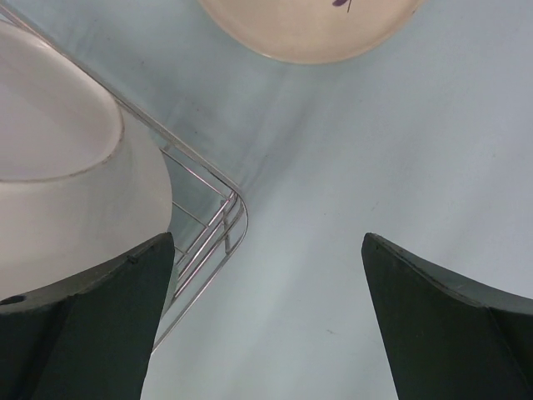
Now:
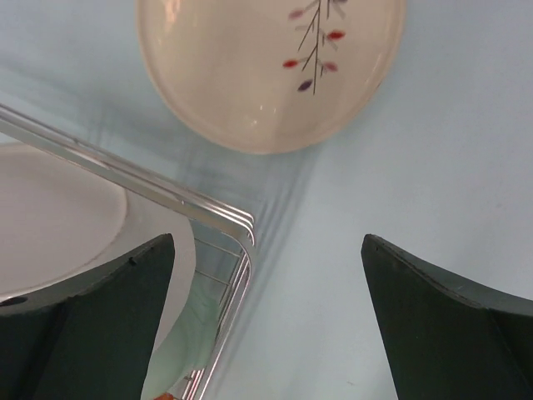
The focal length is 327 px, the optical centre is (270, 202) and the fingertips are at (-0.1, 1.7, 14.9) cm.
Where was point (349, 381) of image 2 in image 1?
[329, 329]
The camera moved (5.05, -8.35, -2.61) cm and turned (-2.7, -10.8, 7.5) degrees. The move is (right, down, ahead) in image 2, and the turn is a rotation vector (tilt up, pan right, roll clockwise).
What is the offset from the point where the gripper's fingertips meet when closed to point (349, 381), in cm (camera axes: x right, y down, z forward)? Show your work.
In image 1: (329, 329)
Lens distortion: small
Without the rotation = (329, 329) rotated by (2.7, 10.8, -7.5) degrees = (410, 305)
Parallax in y = 305 − 381 = -76 px
Pixels from centre = 305 − 202 = 103 px
Depth = (focal length × move down − pixels from centre × move ahead) ÷ parallax = (327 × (-8.35) − 103 × (-2.61)) ÷ (-76) = (-2730.45 − (-268.83)) ÷ (-76) = -2461.62 ÷ (-76) = 32.4 cm
Right of the camera ≈ 7.9 cm
Down from the camera ≈ 18.0 cm
From the fingertips = (right, down, depth) − fingertips = (7.9, 18.0, 32.4) − (-0.1, 1.7, 14.9) = (8.0, 16.3, 17.5) cm
If I closed now, would that point be between the fingertips? no
